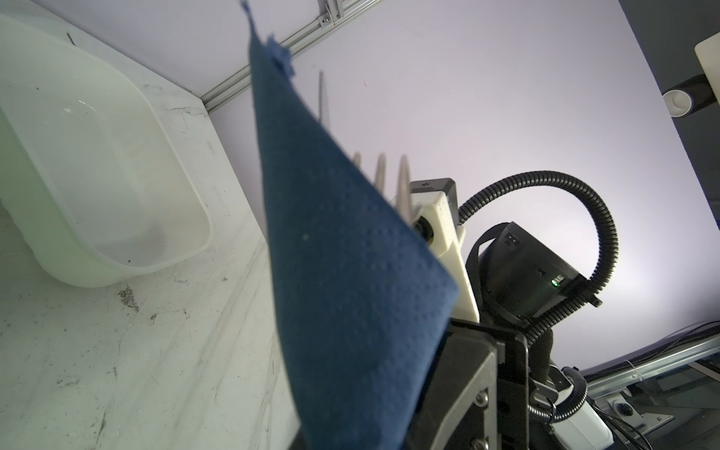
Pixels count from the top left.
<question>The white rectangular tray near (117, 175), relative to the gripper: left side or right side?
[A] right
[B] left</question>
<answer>[B] left</answer>
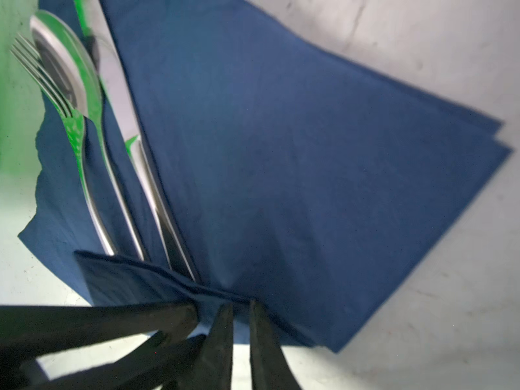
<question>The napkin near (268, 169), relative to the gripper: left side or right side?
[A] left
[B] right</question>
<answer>[B] right</answer>
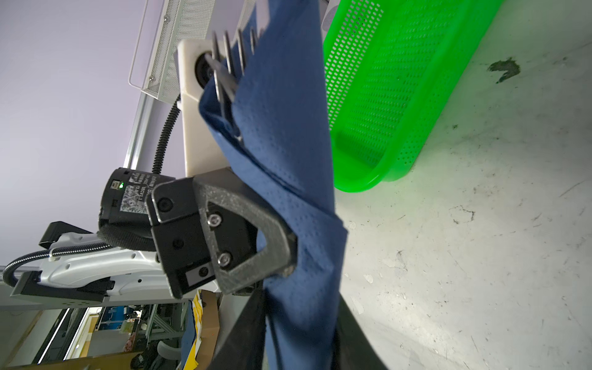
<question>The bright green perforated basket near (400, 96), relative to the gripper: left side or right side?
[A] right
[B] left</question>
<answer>[A] right</answer>
